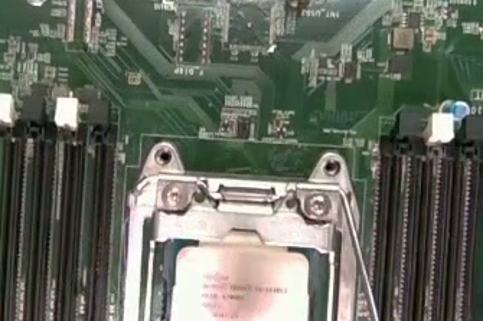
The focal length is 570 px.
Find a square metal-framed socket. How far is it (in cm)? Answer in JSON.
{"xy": [237, 258], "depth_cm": 18.5}
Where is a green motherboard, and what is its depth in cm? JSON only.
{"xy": [255, 28], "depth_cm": 19.4}
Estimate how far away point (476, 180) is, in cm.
18.6
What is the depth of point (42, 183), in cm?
19.0
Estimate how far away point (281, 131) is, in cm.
19.3
